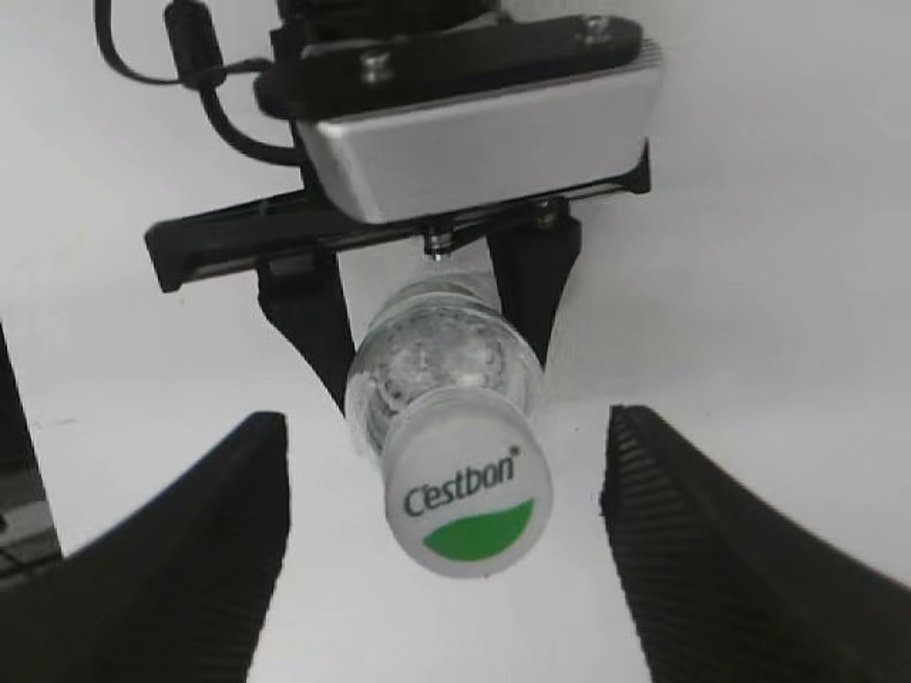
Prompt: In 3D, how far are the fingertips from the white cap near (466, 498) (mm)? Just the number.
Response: 7

